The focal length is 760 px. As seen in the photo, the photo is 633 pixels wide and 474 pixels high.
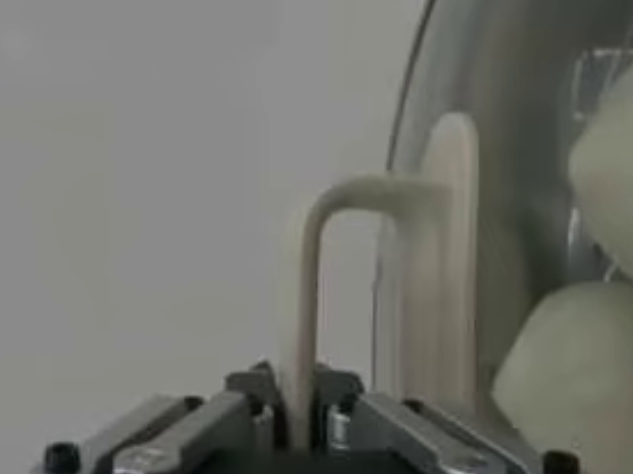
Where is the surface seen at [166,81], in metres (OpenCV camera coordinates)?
(-0.097, -0.100, 0.476)

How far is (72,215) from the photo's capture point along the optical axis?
46.9 cm

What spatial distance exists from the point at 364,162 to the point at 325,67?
0.067 m

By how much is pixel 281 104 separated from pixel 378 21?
8.5 cm

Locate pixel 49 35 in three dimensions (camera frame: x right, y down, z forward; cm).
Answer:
(-16.9, -12.7, 46.1)

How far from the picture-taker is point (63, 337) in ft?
1.537

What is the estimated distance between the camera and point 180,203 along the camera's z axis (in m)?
0.482

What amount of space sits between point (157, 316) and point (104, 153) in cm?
10.9

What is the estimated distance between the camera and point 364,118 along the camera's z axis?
500mm

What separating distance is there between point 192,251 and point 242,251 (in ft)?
0.106

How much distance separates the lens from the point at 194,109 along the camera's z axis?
0.481m

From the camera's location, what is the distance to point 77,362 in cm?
47.0

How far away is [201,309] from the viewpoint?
48.4cm

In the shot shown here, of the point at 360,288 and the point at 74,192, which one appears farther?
the point at 360,288

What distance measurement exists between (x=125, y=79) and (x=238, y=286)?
0.151 meters

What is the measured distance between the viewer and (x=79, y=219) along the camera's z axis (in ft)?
1.542

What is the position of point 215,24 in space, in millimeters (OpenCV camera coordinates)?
(-66, -138, 479)

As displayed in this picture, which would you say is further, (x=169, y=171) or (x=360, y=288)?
(x=360, y=288)

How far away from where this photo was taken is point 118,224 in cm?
47.5

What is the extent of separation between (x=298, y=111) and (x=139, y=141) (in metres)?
0.105
